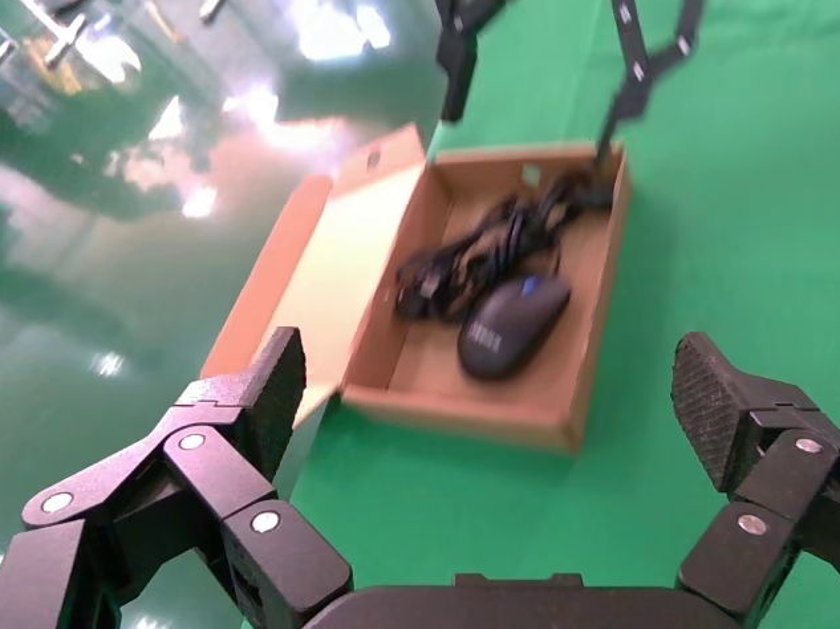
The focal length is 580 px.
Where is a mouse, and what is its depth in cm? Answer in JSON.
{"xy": [508, 324], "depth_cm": 44.6}
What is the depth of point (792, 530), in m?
0.08
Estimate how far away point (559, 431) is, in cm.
39.0
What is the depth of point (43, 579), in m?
0.08
